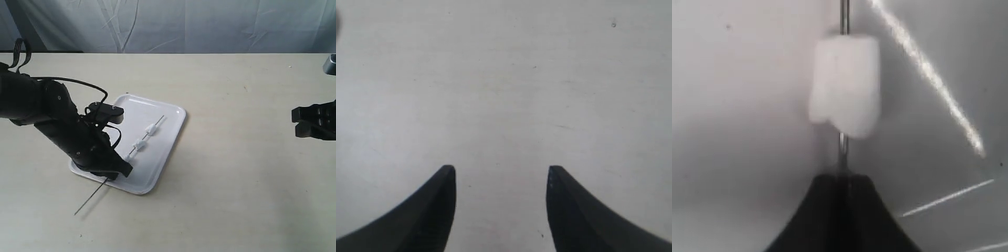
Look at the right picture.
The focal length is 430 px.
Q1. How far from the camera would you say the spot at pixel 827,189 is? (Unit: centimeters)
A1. The spot at pixel 827,189 sits about 10.7 cm away.

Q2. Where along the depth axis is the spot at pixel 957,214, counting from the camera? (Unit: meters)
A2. Looks like 0.133 m.

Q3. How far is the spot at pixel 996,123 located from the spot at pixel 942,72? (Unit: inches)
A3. Approximately 0.9 in.

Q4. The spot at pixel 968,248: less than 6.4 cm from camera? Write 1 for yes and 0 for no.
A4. 0

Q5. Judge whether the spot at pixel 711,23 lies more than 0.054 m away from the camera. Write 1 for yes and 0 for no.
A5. 1

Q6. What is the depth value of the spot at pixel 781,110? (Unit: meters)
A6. It's roughly 0.116 m from the lens.

